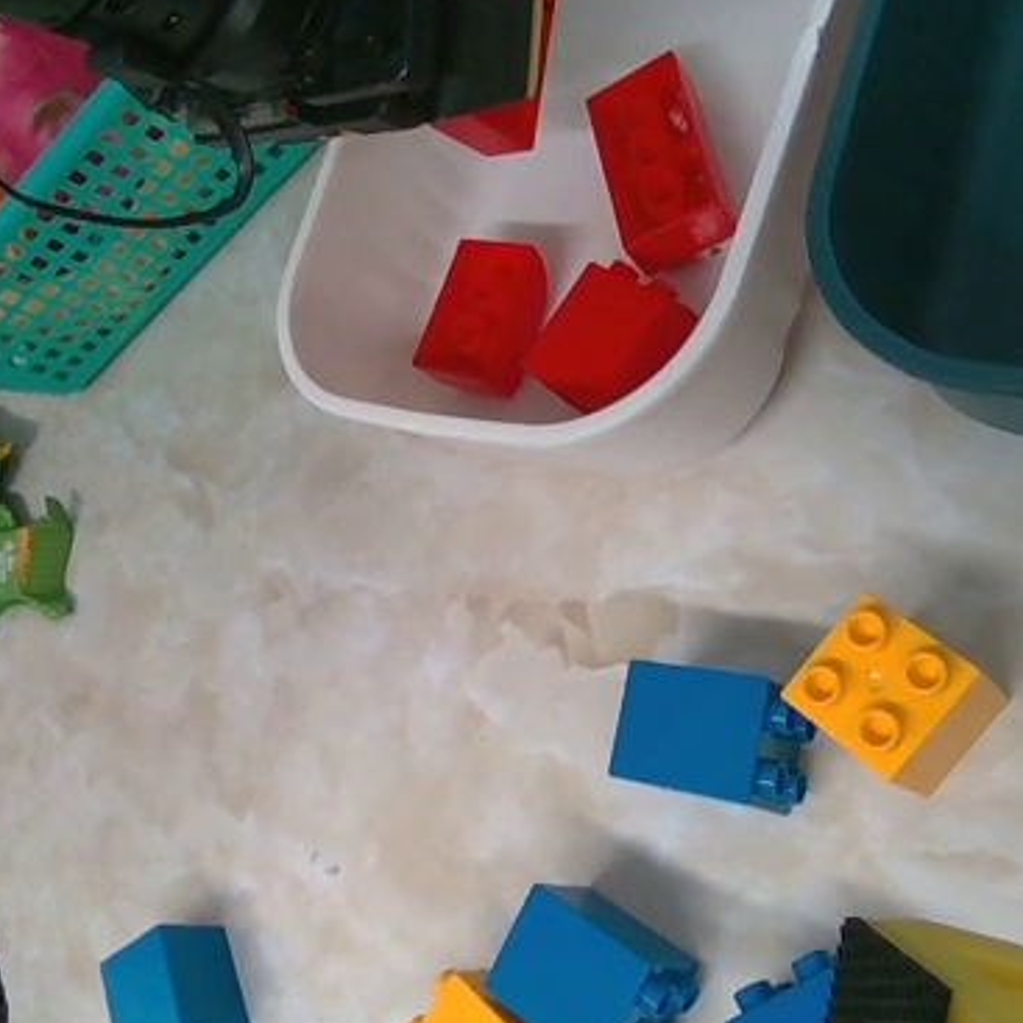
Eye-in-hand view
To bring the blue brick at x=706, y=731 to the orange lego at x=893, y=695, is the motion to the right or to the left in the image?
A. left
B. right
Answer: B
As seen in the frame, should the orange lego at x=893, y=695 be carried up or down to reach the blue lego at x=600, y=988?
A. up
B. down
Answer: B
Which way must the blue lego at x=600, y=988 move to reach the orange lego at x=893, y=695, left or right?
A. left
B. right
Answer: B
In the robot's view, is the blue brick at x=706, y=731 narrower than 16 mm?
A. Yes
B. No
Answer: B
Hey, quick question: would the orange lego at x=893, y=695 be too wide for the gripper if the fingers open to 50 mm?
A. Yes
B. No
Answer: B
